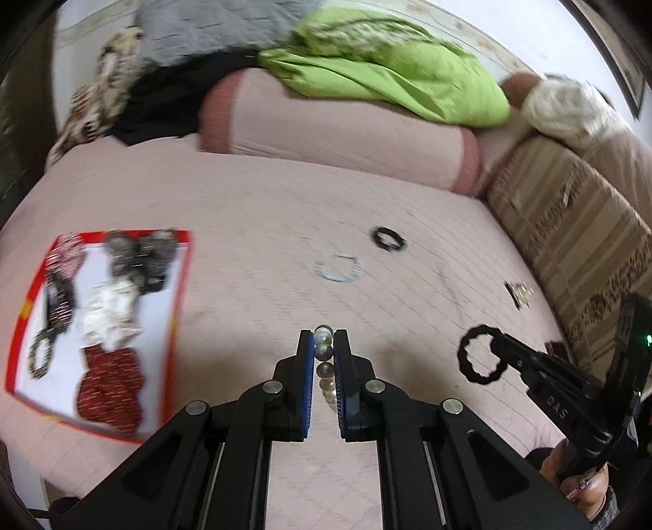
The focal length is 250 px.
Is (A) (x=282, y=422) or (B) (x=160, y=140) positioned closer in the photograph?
(A) (x=282, y=422)

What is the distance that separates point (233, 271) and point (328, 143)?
414 millimetres

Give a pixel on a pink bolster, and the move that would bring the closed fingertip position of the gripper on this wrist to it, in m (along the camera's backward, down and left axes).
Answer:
[338, 134], offset (-0.409, -0.367, -0.034)

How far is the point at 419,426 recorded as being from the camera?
64 mm

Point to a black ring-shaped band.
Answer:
[387, 238]

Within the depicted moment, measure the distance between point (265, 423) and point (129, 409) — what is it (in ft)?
0.604

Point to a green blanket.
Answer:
[387,69]

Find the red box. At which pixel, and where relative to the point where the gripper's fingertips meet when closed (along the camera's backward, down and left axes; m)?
(156, 326), offset (-0.097, 0.024, 0.185)

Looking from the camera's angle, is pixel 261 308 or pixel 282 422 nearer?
pixel 282 422

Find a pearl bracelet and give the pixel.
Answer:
[325,367]

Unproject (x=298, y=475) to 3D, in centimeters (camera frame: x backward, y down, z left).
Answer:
(-17.3, 18.5, 2.4)

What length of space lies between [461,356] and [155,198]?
1.668 feet

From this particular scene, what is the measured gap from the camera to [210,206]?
379 millimetres

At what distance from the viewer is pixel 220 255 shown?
0.320 metres

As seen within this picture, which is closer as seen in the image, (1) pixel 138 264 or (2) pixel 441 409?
(2) pixel 441 409

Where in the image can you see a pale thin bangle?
(338, 267)

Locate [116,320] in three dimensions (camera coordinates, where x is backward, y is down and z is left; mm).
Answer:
(-187, 48, 212)

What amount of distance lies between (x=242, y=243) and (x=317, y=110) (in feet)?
1.276

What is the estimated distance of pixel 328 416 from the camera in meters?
0.220

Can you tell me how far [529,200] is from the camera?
19.29 inches

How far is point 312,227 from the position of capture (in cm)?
39.9

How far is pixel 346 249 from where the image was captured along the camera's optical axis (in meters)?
0.382

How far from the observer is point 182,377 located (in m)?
0.207
